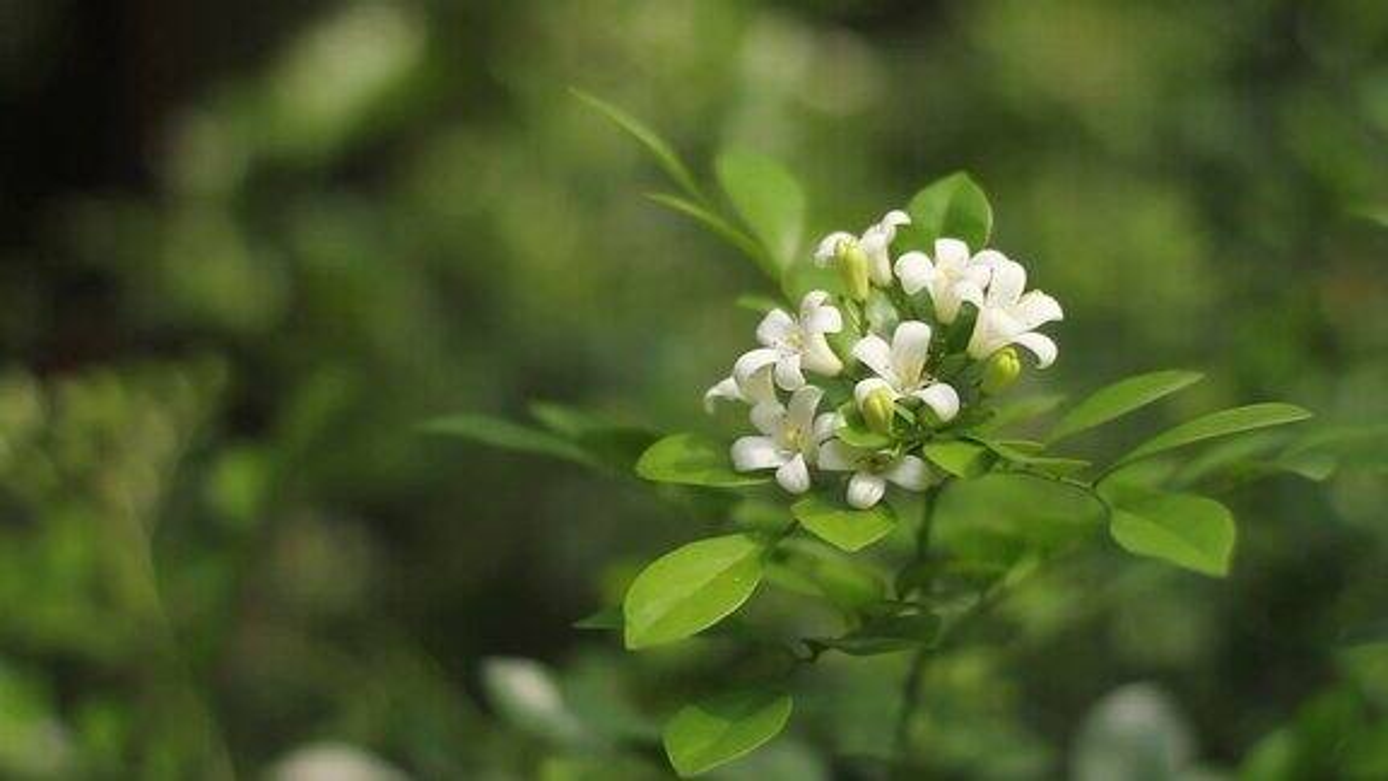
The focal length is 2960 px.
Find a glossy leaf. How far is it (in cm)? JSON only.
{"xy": [1218, 427], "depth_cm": 56.0}
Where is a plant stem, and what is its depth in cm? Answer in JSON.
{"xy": [921, 652], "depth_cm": 63.1}
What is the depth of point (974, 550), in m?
0.637
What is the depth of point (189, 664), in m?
0.851
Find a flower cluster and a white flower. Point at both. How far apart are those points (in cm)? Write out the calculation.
Flower cluster: pixel (883, 360), depth ≈ 58.4 cm
White flower: pixel (873, 471), depth ≈ 58.2 cm
Offset across the image ≈ 2.2 cm
Depth offset = 58.4 - 58.2 = 0.2 cm
Distance = √(offset across the image² + depth offset²) = √(2.2² + 0.2²) = 2.2 cm
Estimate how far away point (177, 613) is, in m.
0.861
